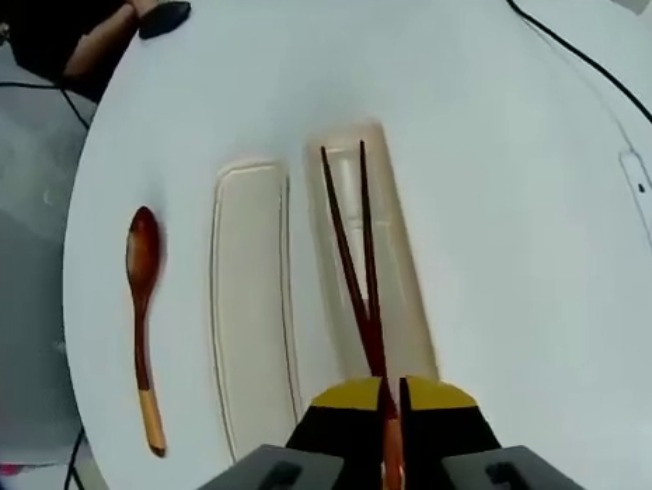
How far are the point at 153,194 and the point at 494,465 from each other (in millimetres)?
265

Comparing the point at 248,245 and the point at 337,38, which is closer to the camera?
the point at 248,245

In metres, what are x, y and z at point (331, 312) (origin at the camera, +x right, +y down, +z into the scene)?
(0.003, 0.039, 0.170)

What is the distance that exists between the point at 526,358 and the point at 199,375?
214 millimetres

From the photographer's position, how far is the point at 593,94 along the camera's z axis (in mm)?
187

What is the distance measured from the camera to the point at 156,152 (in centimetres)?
22.7

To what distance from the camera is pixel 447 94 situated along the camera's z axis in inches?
7.95

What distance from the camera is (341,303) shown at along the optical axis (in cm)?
17.0

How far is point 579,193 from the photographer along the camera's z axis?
166 millimetres

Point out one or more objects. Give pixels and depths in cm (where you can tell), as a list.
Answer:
- black cable [600,69]
- long wooden case tray [400,282]: 16.8 cm
- round white table [526,337]: 15.0 cm
- dark mouse [163,17]
- wooden spoon [142,325]: 18.4 cm

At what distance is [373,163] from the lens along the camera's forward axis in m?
0.19

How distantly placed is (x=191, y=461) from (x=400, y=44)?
0.39 m

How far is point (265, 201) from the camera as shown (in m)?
0.20

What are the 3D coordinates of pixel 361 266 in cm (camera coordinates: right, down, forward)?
(2.0, 1.2, 17.2)

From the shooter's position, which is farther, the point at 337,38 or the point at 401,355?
the point at 337,38

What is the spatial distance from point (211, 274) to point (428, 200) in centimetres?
15.2

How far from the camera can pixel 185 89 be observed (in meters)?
0.24
